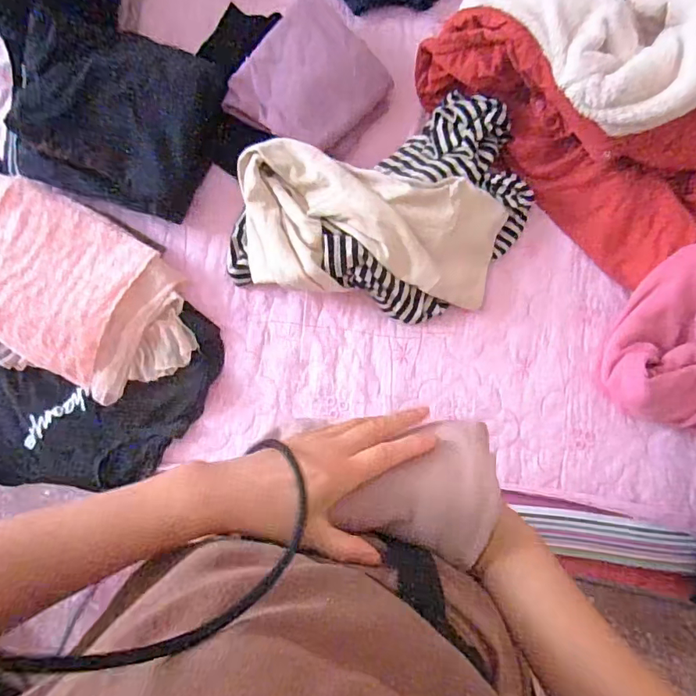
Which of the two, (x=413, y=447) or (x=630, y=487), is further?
(x=630, y=487)

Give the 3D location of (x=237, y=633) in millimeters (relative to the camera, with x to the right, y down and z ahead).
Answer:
(-47, 122, 217)

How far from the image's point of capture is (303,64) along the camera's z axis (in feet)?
2.607

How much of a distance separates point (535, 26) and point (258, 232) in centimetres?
47.7

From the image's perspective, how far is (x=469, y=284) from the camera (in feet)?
2.572

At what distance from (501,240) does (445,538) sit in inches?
22.74

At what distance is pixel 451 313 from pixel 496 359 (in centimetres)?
10.3

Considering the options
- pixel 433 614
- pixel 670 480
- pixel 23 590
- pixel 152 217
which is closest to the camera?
pixel 23 590

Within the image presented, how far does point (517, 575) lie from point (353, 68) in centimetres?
75.5

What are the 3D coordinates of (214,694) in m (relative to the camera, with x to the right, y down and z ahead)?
(-0.048, 0.126, 0.185)

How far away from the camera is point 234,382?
2.645ft

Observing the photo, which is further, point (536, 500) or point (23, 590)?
point (536, 500)

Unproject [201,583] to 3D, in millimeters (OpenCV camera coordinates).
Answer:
(-76, 121, 261)

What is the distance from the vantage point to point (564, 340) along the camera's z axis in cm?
79.0

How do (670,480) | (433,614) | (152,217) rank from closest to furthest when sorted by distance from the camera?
(433,614)
(670,480)
(152,217)

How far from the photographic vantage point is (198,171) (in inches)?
33.25

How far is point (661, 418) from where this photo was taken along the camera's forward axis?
71.8 cm

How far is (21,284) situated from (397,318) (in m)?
0.585

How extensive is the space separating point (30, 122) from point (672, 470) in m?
1.132

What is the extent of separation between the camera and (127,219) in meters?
0.830

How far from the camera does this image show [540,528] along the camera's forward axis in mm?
786

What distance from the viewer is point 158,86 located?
2.698ft

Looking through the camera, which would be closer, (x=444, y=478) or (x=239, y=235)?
(x=444, y=478)
